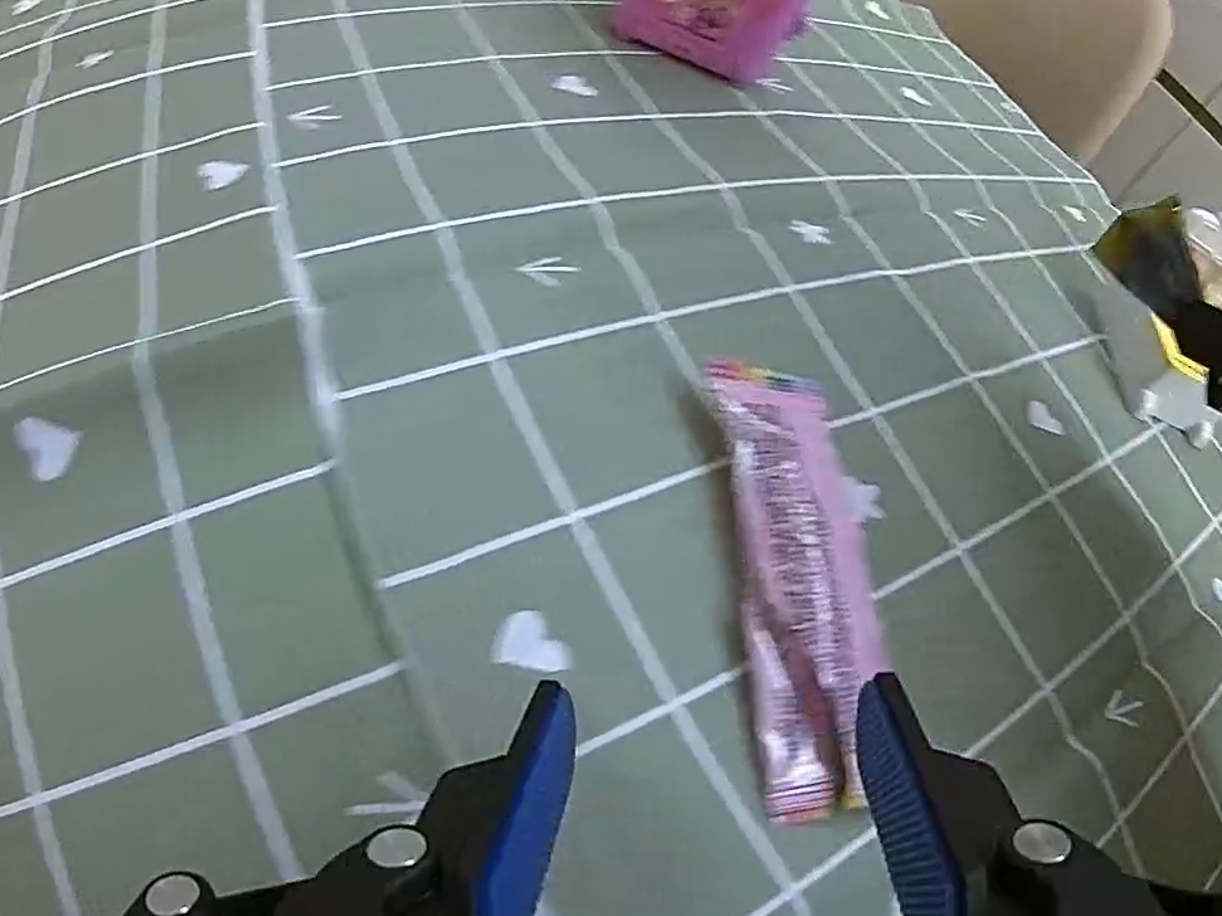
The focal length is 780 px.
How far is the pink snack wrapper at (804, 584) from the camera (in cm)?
19.2
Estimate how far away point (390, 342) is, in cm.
17.8
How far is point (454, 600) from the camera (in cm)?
15.6
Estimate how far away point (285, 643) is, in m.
0.137
